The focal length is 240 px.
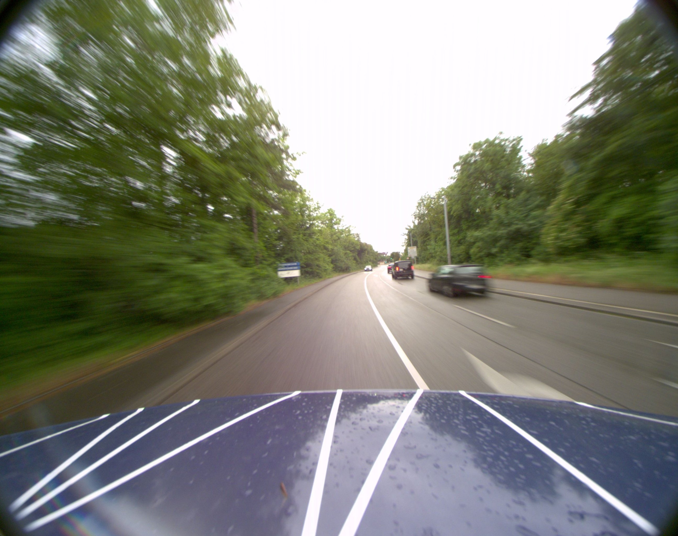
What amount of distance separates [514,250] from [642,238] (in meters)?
7.26

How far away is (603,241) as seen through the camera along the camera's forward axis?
43.3 ft

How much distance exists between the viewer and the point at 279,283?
13.7 meters

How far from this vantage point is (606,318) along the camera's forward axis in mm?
6328

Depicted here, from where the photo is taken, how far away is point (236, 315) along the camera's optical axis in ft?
25.0

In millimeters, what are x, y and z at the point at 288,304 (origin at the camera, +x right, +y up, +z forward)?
(-2263, -1487, 10374)

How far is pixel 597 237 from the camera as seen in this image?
13.2 m

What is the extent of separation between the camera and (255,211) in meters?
8.39

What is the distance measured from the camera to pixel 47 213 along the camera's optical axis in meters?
4.87

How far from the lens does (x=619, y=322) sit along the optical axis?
5.99 m

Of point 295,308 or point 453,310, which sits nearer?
point 453,310

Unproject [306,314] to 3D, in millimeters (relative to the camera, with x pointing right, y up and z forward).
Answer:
(-1253, -1609, 8733)

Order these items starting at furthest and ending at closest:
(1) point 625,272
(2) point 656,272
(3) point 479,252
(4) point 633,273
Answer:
1. (3) point 479,252
2. (1) point 625,272
3. (4) point 633,273
4. (2) point 656,272

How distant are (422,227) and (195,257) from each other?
196ft

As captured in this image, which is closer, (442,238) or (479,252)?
(479,252)

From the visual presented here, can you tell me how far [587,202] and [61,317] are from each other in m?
23.0

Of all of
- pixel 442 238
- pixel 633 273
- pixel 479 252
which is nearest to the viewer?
pixel 633 273

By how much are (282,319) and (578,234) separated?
17.2 metres

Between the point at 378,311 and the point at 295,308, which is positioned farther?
the point at 295,308

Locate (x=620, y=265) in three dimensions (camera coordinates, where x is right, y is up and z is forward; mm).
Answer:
(13758, 249, 11697)

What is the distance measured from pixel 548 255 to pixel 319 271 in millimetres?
19159

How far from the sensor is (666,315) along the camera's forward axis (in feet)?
19.8

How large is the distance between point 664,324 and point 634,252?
10.6 meters
